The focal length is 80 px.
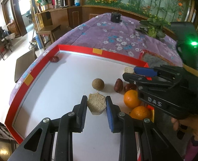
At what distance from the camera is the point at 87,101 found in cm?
10.6

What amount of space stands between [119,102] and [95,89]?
0.171ft

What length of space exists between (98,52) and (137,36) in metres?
0.263

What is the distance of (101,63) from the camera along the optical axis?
202mm

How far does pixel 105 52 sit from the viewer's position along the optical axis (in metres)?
0.199

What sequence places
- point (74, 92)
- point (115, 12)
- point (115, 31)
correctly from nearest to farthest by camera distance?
point (74, 92)
point (115, 31)
point (115, 12)

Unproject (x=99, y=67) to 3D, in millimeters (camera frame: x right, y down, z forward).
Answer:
(2, -30, 194)

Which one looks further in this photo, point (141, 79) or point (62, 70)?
point (62, 70)

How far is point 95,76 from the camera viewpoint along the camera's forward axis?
17.9cm

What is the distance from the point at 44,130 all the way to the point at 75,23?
1550mm

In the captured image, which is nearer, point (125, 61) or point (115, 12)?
point (125, 61)

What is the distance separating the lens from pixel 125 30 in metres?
0.350

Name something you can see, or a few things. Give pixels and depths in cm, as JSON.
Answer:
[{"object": "hexagonal cake", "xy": [96, 105], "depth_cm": 10.4}]

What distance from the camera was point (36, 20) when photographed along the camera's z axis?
1.063 metres

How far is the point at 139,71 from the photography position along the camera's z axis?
0.553 ft

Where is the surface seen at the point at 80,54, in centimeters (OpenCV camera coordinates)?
(-4.9, -6.8, 21.6)

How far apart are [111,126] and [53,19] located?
68.28 inches

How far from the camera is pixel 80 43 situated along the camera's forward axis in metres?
0.259
